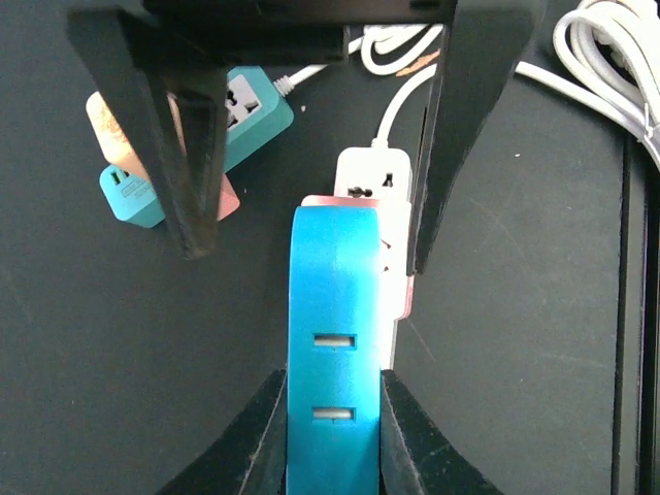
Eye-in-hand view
Input: Find the depth of the spot at x=295, y=130. (Unit: cm)
Output: 31.9
Input: How far away from the viewer does the spot at x=255, y=404 sit, in cm?
Output: 7.5
Input: Work out how far the spot at x=447, y=101 is from the camera's viewpoint. (Unit: cm)
Output: 10.0
Input: Which is the far one, the spot at x=13, y=314 or the spot at x=410, y=444?
Output: spot at x=13, y=314
